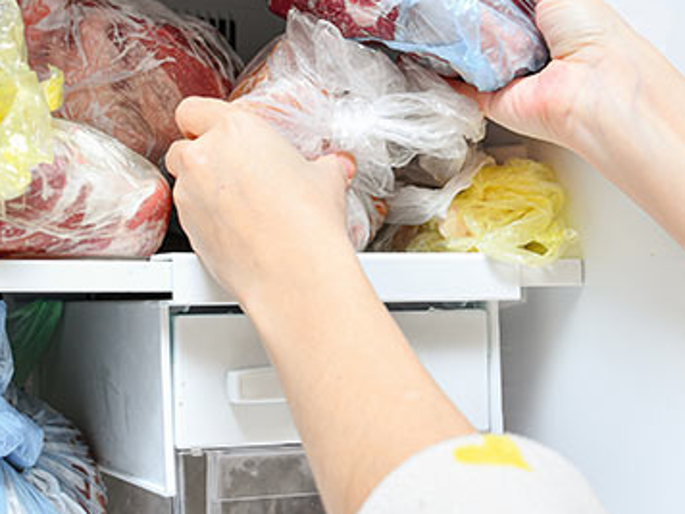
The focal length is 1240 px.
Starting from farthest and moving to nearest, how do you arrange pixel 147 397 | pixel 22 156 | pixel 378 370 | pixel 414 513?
pixel 147 397
pixel 22 156
pixel 378 370
pixel 414 513

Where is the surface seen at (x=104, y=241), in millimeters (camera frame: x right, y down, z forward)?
(-144, -9, 744)

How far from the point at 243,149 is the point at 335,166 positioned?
8 centimetres

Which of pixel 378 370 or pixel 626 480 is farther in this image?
pixel 626 480

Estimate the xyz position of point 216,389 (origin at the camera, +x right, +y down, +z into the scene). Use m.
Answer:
(-0.08, 0.08, 0.79)

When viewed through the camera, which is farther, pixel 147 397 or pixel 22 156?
pixel 147 397

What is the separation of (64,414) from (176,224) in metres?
0.19

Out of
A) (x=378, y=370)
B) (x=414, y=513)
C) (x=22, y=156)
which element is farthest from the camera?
(x=22, y=156)

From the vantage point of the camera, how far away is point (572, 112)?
764 millimetres

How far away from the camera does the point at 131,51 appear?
877 mm

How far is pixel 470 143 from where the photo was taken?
0.94m

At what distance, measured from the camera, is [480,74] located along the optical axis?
804 mm

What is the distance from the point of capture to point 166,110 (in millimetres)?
883

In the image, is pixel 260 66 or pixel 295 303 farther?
pixel 260 66

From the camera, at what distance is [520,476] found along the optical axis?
16.9 inches

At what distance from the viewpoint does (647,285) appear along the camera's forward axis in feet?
2.71

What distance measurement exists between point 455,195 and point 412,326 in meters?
0.10

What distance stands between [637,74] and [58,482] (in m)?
0.46

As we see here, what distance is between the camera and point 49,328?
3.32ft

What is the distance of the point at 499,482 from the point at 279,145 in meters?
0.34

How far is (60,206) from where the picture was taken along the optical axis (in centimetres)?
71

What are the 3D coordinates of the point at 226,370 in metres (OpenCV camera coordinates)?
(-0.07, 0.07, 0.79)

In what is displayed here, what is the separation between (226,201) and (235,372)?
0.46 ft
